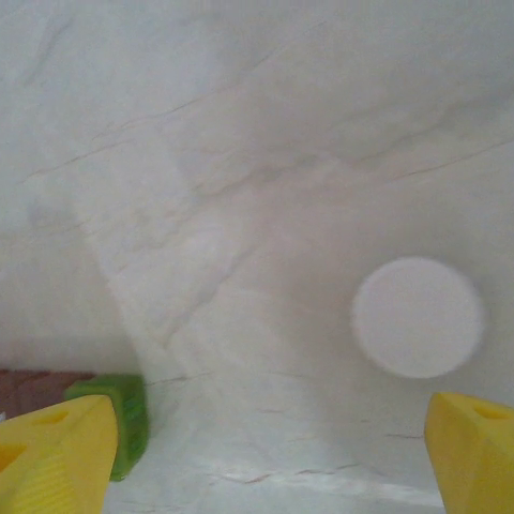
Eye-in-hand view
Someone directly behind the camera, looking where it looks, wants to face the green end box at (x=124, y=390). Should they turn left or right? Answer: left
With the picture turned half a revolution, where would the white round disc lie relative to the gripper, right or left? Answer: left
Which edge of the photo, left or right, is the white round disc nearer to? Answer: right
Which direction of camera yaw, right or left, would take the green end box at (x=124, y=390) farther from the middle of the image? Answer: right
